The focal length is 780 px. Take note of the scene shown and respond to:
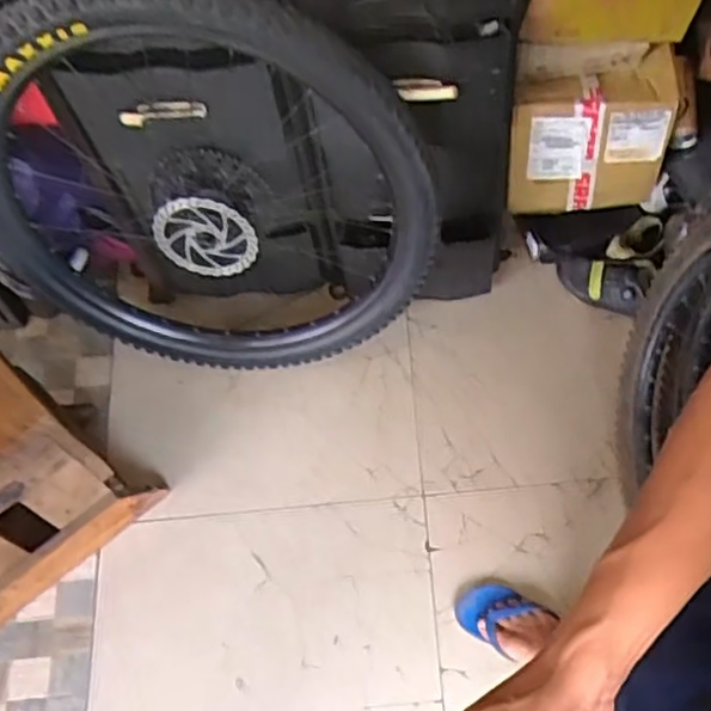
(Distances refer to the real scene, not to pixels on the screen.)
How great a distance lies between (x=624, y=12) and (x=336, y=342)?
2.382 feet

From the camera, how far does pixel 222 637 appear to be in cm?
131.3

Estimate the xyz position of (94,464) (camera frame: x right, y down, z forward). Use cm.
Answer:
(-41.4, 18.6, 131.6)

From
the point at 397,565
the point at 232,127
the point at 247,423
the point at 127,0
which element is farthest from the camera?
the point at 247,423

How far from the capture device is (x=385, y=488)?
1.436m

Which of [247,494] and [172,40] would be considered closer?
[172,40]

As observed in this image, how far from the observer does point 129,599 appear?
136.1 cm

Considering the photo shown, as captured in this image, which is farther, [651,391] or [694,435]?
[651,391]

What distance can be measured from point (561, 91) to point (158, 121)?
631 millimetres

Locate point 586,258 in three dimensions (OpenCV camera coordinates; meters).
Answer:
(0.479, -0.193, 1.588)

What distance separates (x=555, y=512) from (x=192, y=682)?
0.694 meters

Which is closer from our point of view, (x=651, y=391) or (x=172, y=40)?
(x=172, y=40)

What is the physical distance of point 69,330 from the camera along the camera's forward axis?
1.616 meters

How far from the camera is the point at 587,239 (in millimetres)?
1554

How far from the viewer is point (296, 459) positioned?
1.482m

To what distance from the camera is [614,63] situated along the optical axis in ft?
4.194

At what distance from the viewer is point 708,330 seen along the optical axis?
1.346 meters

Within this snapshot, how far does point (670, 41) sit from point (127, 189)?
0.886 metres

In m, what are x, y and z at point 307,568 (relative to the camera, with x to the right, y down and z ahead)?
(-0.083, 0.387, 1.378)

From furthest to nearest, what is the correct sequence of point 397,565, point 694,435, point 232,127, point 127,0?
point 397,565 > point 232,127 > point 127,0 > point 694,435

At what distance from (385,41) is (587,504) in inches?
32.79

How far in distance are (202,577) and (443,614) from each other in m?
0.431

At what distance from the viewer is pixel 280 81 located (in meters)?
1.151
